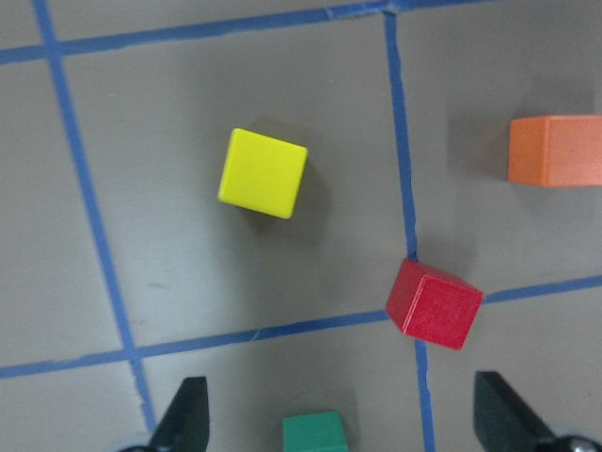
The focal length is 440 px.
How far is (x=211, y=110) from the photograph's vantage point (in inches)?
12.82

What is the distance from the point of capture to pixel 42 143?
1.058 ft

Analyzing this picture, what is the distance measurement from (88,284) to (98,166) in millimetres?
94

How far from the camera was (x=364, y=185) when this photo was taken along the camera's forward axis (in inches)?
13.55

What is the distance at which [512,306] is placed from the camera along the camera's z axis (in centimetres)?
37.2

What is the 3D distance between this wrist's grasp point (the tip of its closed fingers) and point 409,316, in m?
0.170

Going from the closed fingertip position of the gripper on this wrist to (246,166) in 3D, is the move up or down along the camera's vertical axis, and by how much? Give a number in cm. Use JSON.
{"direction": "up", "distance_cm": 9.8}

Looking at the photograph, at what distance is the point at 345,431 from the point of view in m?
0.384

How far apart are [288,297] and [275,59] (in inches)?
7.25

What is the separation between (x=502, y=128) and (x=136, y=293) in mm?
317

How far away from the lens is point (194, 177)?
1.097ft

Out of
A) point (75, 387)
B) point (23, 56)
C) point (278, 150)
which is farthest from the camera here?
point (75, 387)

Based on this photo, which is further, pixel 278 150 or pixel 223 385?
pixel 223 385

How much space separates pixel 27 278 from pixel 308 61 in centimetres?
27.3

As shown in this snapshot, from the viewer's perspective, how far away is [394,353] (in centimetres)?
37.3

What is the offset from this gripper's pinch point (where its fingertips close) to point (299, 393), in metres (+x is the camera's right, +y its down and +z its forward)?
(-0.016, 0.084, 0.214)

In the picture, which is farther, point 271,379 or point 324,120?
point 271,379

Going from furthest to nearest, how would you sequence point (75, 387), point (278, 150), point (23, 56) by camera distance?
point (75, 387)
point (23, 56)
point (278, 150)

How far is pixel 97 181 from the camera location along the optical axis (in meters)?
0.330

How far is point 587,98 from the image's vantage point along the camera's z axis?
0.341 m

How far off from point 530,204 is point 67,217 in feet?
1.201

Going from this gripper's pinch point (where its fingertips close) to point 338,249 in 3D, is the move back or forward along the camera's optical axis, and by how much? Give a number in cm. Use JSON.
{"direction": "forward", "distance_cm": 19.2}

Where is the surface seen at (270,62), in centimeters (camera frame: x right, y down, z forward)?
(-2.4, -12.2, 32.2)

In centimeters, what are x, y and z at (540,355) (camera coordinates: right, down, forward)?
(20.8, 11.2, 38.2)

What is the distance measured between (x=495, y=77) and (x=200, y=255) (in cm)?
26.7

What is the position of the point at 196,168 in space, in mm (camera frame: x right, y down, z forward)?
(-82, -46, 333)

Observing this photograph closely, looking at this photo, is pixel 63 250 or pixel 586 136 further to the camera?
pixel 63 250
